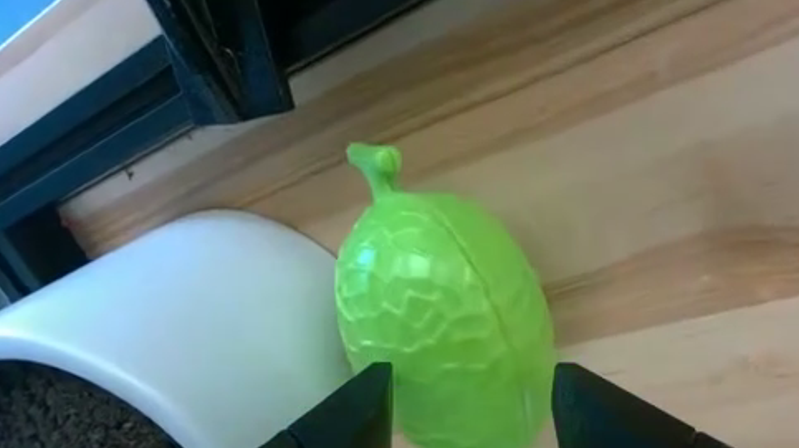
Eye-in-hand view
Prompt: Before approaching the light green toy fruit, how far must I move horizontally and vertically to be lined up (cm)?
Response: Move the gripper 0.7cm left and 1.5cm up.

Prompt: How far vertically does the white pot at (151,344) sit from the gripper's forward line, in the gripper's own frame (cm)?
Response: That's 1.0cm up, gripper frame.

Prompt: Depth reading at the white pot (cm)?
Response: I'd say 10.8cm.

